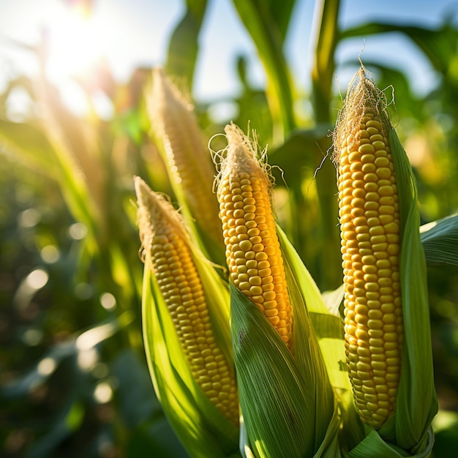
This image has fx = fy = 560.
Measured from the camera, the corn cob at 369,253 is twelve inches away.
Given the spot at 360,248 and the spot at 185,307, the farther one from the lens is the spot at 185,307.
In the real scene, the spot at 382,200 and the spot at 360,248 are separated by one inch, point to point.
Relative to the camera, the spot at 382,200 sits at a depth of twelve inches.
